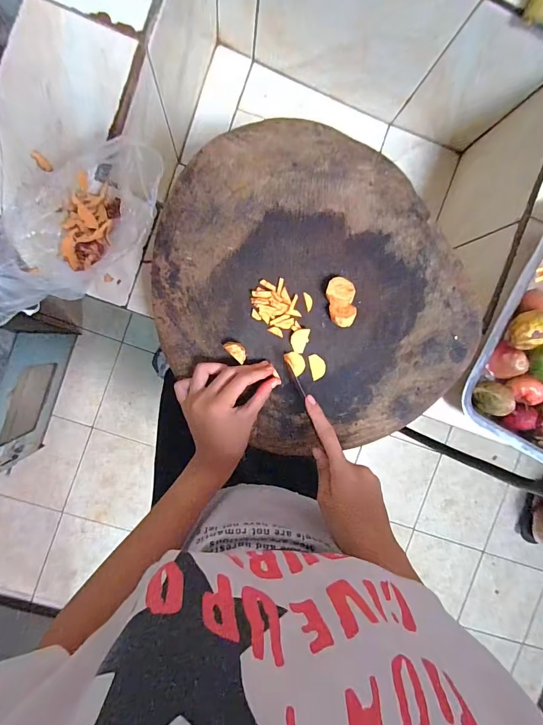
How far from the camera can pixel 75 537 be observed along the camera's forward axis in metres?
1.217

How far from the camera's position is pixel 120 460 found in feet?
4.054

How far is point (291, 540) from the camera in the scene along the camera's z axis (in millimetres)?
361

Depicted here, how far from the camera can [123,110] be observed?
1.438ft

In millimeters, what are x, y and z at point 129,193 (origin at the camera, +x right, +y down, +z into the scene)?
(-154, -183, 393)

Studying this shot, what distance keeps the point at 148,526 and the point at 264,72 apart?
0.830 m

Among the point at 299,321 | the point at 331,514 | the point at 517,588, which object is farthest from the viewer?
the point at 517,588

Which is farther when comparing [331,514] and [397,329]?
[397,329]

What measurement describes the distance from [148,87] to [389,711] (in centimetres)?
64.3

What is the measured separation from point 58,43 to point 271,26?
1.268 ft

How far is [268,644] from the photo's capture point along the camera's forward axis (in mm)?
210

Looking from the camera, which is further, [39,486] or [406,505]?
[406,505]

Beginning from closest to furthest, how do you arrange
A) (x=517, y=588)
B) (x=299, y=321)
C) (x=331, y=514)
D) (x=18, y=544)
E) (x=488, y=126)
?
(x=331, y=514), (x=299, y=321), (x=488, y=126), (x=18, y=544), (x=517, y=588)

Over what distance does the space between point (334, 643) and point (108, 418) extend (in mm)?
1171

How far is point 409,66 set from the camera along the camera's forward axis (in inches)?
24.27

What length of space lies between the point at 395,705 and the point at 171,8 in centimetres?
70.0

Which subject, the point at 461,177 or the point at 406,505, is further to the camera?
the point at 406,505

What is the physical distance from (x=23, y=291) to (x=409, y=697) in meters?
0.488

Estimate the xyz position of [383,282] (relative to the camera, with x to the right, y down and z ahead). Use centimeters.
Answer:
(12.9, -9.2, 42.0)

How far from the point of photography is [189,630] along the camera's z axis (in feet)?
0.665

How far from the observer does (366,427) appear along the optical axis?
1.378ft

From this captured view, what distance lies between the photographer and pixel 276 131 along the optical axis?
0.403 metres

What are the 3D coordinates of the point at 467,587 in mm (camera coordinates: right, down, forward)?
(784, 901, 1457)
